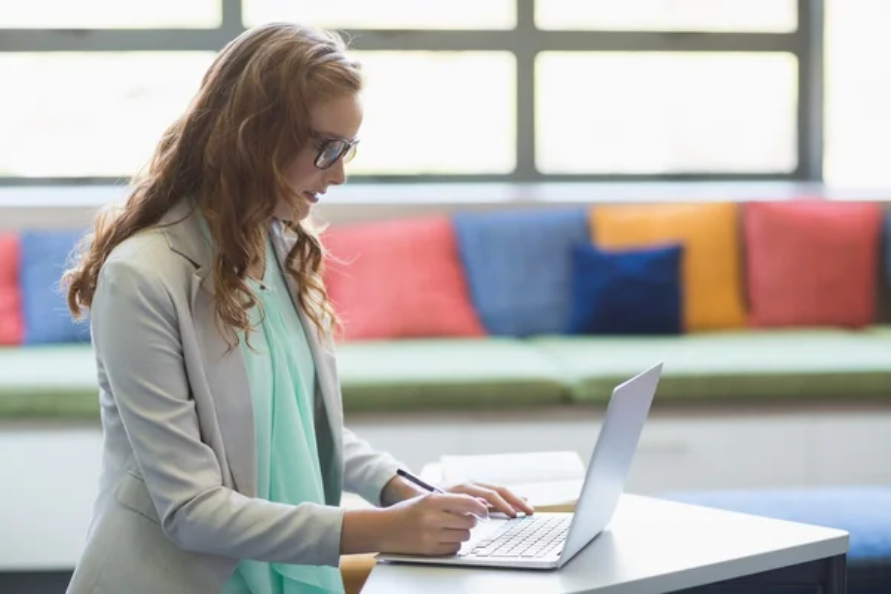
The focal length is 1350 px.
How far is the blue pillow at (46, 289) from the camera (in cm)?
418.4
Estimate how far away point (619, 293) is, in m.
4.352
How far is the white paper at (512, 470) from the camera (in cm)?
216.4
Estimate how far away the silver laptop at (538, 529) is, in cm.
160.2
